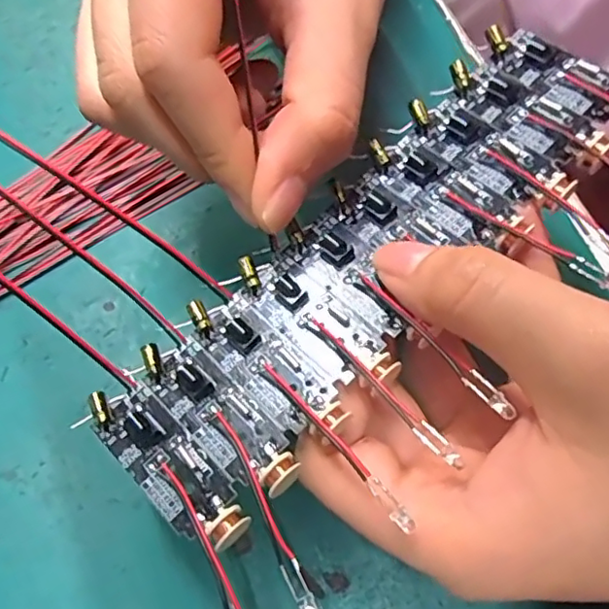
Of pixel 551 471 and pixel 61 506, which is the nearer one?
pixel 551 471

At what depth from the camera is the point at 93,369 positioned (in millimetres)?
190

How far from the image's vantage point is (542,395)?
0.110 metres

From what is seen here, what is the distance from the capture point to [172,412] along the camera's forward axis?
13.7 cm

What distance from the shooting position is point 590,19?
0.216 meters

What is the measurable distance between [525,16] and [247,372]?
18.9cm

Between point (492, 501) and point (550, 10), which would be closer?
point (492, 501)

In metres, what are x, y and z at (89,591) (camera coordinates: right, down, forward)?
(-0.060, 0.080, 0.162)

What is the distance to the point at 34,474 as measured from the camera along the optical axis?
0.574 ft

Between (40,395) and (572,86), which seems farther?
(40,395)

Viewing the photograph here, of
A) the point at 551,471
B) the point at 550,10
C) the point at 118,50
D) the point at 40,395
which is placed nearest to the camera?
the point at 551,471

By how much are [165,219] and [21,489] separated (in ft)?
0.328

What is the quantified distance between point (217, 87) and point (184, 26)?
0.013 metres

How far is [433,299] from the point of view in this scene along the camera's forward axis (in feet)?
0.405

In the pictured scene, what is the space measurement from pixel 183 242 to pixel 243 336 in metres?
0.079

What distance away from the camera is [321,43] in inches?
5.47

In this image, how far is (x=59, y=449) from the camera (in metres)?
0.178

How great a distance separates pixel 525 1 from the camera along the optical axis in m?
0.234

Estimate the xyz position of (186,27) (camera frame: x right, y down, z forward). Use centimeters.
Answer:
(-2.4, -5.5, 12.3)

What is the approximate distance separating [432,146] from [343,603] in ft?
0.418

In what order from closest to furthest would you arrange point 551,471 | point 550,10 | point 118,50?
point 551,471 → point 118,50 → point 550,10

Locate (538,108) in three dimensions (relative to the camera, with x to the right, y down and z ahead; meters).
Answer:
(0.061, -0.051, 0.161)

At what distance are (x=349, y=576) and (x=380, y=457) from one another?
5.6 centimetres
